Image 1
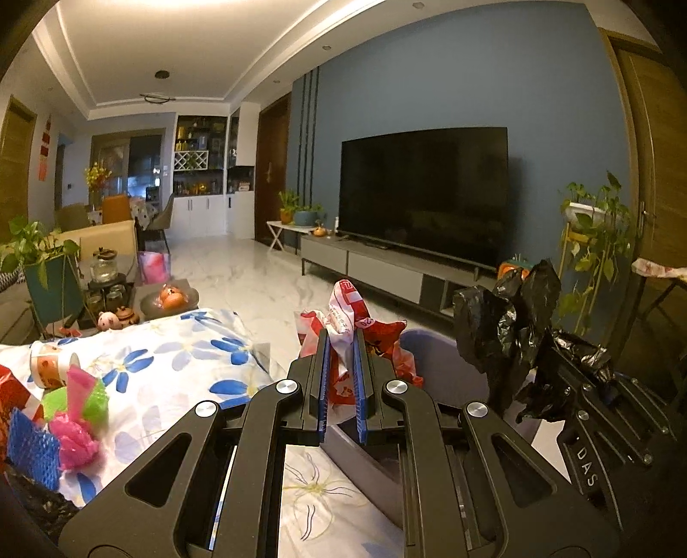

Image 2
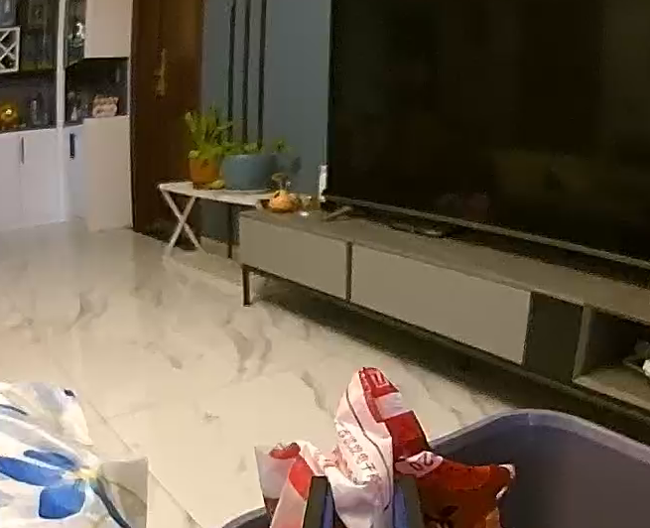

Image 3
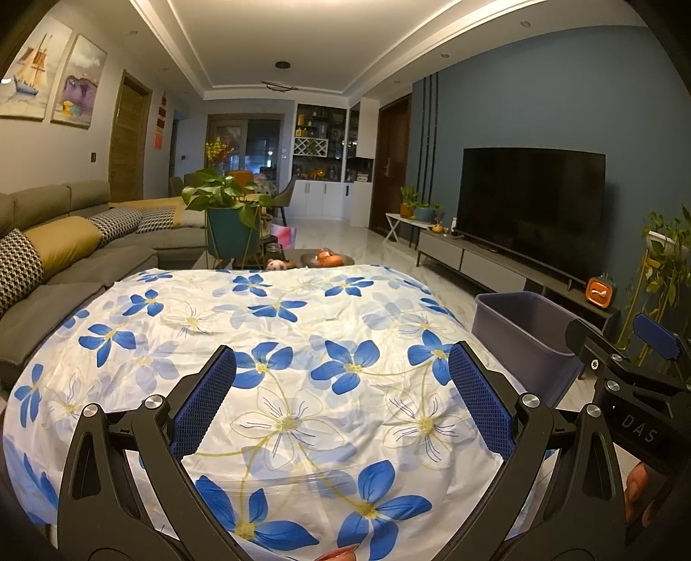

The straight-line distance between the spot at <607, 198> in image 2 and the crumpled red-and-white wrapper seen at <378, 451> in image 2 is 1.55 meters.
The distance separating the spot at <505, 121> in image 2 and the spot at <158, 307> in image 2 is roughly 1.60 meters.
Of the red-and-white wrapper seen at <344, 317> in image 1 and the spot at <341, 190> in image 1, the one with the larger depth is the spot at <341, 190> in image 1.
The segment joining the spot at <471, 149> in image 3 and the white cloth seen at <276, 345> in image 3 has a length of 2.48 meters.
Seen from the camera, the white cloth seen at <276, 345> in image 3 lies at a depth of 0.36 meters.
